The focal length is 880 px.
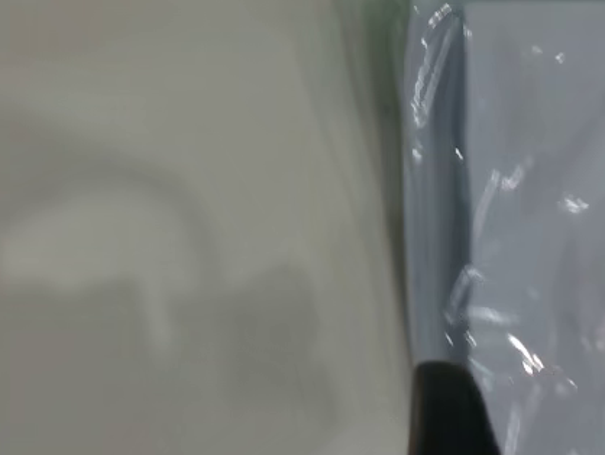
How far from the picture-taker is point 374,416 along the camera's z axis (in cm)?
26.0

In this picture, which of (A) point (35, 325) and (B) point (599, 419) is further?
(B) point (599, 419)

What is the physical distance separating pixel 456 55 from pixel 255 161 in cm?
6.9

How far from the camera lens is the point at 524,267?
274 millimetres

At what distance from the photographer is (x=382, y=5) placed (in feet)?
0.87

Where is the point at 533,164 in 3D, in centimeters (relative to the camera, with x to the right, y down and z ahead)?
(7.1, -1.9, 27.3)

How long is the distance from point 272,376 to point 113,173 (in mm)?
71

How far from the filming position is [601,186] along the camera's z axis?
0.920ft

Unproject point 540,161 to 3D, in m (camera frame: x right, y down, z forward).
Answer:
(0.073, -0.020, 0.274)

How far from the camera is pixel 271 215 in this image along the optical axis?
0.25 m

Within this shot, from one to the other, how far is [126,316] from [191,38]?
0.252ft

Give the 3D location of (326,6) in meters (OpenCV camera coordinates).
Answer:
(0.007, -0.064, 0.258)

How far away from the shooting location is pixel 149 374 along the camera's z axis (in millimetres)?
232

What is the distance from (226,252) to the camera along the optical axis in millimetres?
242

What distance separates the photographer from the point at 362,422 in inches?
10.16

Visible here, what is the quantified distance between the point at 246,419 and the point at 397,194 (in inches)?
3.14

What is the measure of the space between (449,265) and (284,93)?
7.2cm

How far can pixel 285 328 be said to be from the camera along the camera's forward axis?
249 mm

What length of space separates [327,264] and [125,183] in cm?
6.3
